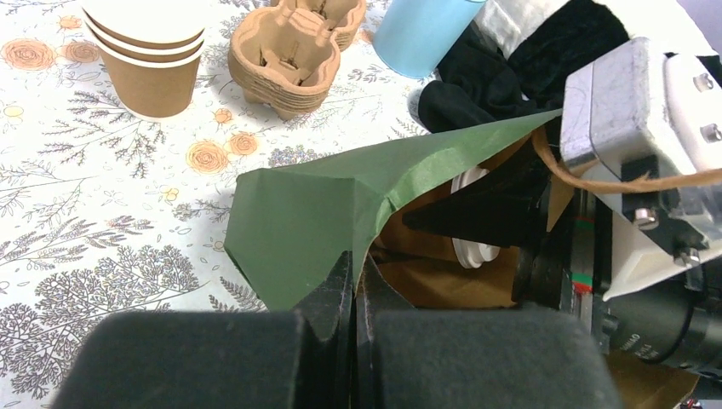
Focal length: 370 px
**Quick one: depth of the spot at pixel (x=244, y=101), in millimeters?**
412 mm

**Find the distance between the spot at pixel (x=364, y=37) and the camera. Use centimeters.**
54.6 cm

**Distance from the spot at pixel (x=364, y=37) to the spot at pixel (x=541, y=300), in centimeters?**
49.6 cm

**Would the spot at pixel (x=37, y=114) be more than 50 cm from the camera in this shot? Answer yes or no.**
no

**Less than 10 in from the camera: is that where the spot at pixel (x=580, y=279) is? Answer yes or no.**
yes

